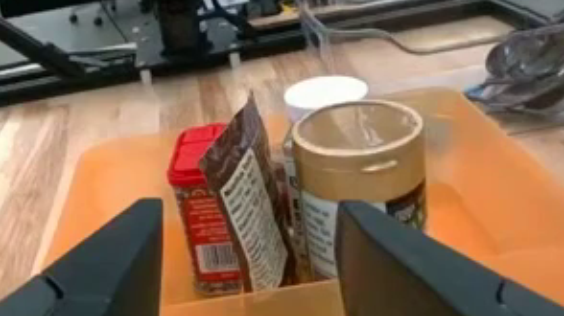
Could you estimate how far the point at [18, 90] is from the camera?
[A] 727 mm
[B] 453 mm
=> [A]
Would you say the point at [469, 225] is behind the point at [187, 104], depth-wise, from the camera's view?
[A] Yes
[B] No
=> [B]
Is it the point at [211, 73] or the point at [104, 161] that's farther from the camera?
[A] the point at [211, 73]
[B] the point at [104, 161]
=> [A]
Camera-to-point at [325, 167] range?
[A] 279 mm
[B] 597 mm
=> [A]
